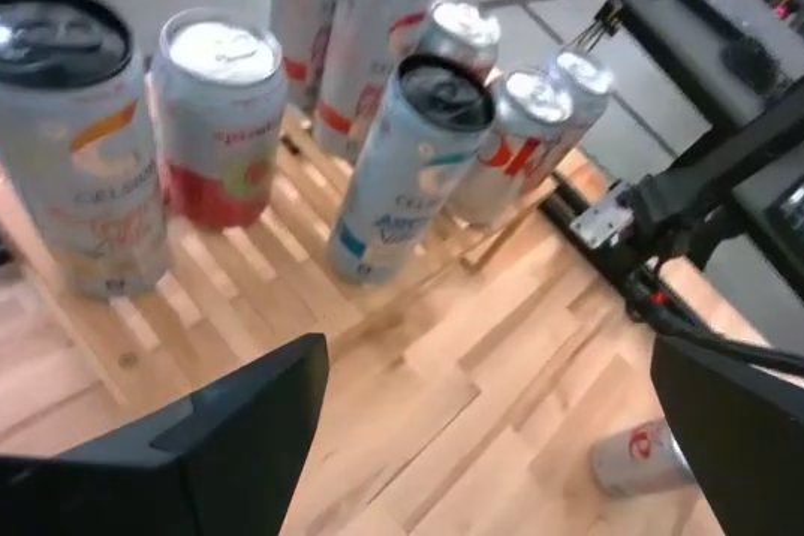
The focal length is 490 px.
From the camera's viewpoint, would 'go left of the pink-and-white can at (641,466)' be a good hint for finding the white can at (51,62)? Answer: yes
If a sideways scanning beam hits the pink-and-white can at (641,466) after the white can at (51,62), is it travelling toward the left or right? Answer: right
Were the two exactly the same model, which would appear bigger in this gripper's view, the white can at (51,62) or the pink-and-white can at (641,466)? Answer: the white can
